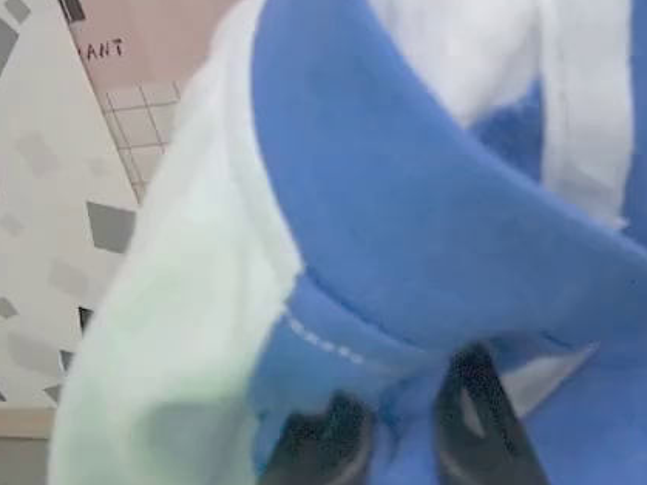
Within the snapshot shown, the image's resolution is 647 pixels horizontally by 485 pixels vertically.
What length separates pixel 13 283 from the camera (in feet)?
3.849

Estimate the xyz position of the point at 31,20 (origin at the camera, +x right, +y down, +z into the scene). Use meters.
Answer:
(-0.347, -0.263, 0.933)

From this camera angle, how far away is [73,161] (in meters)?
1.024

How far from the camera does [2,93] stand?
999mm

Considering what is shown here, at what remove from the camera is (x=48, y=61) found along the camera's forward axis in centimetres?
95.5

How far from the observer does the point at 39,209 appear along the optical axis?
1.083 metres

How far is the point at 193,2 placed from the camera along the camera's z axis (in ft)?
2.838

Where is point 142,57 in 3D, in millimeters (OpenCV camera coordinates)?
(-213, -217, 918)

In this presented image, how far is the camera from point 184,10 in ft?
2.861

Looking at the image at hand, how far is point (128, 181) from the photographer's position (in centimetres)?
101.1

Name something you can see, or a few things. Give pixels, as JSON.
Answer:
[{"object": "shirt", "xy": [439, 190]}]
